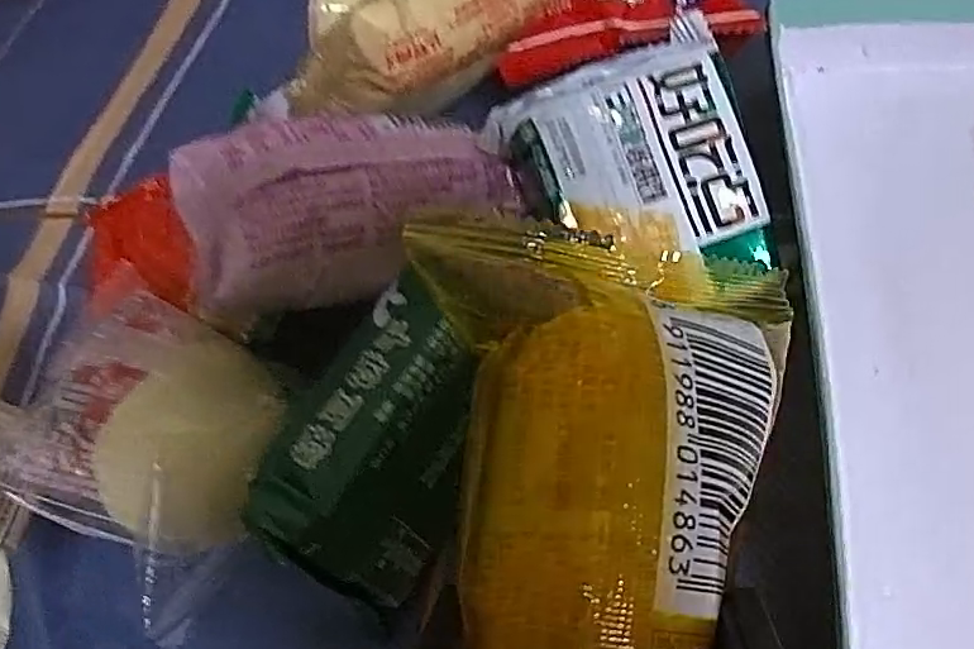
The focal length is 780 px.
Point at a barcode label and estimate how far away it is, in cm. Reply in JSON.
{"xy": [719, 364], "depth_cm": 11.4}
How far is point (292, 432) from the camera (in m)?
0.159
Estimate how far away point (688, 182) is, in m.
0.176
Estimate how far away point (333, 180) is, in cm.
16.2
